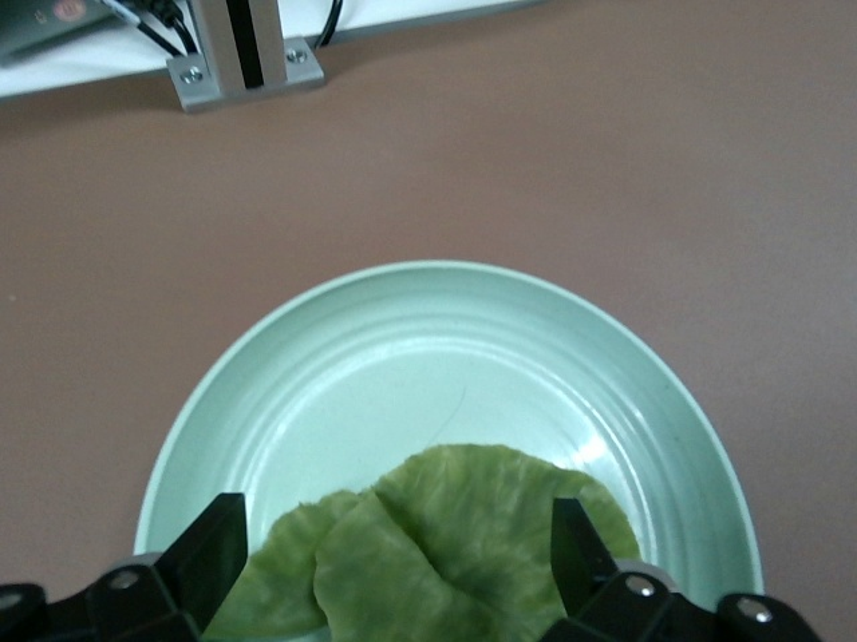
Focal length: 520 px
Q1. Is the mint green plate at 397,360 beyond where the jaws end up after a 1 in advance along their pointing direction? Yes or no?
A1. yes

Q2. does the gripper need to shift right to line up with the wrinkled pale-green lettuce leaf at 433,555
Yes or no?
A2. yes

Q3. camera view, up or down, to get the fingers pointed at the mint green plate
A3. up

